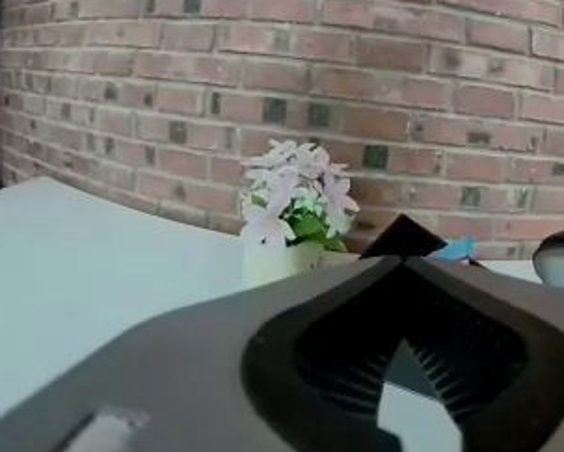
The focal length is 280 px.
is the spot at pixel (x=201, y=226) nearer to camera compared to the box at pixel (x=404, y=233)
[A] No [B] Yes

[A]

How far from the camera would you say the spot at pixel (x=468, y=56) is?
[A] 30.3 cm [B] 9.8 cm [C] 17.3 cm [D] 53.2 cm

[A]

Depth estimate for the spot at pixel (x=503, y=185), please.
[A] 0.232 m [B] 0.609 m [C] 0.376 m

[C]

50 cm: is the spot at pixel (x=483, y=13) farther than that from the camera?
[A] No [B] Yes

[A]

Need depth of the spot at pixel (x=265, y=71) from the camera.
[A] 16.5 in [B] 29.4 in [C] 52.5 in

[A]

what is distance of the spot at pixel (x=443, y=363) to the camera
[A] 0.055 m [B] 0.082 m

[B]

